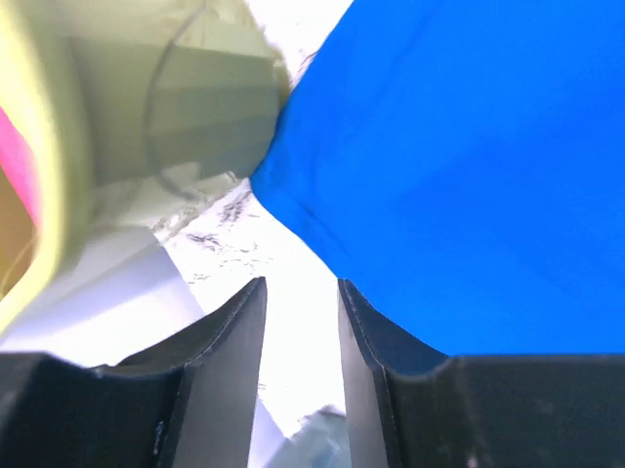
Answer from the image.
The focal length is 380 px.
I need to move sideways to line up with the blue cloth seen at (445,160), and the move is 3.1 inches to the right.
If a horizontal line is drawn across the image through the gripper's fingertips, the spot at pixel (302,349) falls below it.
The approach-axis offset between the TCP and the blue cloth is 3.4 inches.
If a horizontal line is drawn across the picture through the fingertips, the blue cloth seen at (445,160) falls above it.
